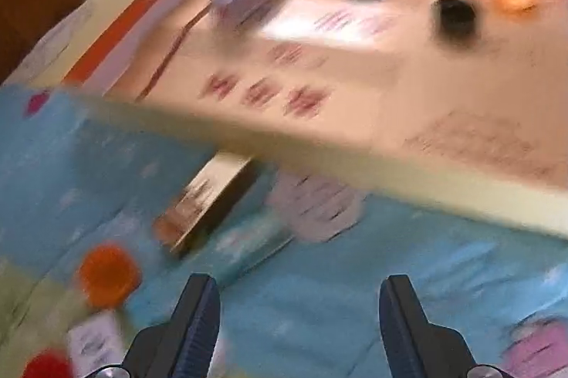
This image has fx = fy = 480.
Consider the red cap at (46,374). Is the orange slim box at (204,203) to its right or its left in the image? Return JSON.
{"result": "right"}
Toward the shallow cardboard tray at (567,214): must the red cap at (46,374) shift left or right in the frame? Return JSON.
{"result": "right"}
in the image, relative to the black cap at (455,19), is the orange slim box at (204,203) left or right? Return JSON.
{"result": "left"}
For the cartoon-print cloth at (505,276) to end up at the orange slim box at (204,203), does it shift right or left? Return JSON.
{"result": "left"}
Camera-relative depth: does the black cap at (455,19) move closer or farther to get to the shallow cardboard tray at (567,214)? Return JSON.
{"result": "closer"}
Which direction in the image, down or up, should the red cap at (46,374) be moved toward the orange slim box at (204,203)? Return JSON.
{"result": "up"}
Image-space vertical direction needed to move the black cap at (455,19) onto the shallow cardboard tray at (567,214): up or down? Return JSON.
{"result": "down"}
